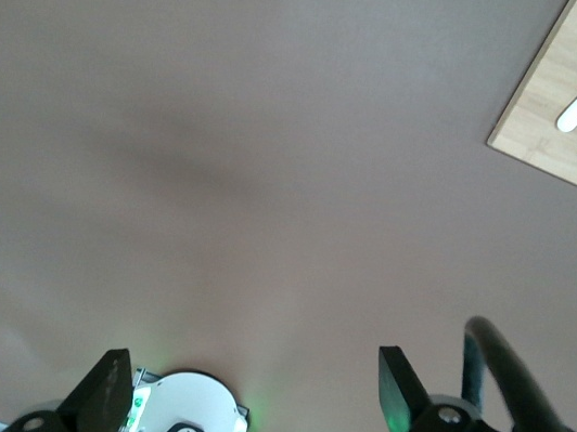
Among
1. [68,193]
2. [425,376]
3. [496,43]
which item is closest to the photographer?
[496,43]

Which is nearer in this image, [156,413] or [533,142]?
[533,142]

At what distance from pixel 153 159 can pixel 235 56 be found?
0.168 metres

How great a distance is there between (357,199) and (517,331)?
31.8 centimetres

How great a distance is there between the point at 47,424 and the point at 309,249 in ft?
1.580

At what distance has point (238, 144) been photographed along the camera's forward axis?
0.528 meters

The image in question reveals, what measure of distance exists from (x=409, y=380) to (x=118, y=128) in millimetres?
497

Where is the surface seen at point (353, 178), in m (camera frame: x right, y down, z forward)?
(0.083, -0.049, 0.541)

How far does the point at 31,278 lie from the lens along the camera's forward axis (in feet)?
1.980

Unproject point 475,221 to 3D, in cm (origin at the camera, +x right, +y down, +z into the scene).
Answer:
(24.8, 0.7, 55.9)

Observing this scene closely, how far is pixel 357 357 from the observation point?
0.642 metres

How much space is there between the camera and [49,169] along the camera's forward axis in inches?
21.39

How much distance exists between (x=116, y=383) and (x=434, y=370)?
607 millimetres

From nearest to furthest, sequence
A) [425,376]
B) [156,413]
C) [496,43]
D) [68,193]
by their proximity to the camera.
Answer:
[496,43] → [68,193] → [156,413] → [425,376]

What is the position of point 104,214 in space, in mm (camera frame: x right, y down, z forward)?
(-250, -2, 566)

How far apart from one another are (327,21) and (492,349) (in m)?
0.443

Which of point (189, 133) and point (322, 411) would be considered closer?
point (189, 133)

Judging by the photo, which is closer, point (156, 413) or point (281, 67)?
point (281, 67)

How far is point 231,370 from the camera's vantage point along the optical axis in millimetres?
655

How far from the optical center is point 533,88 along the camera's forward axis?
1.598ft

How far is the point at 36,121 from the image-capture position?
1.709 feet

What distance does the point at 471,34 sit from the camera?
18.78 inches

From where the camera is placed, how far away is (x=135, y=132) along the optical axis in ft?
1.719
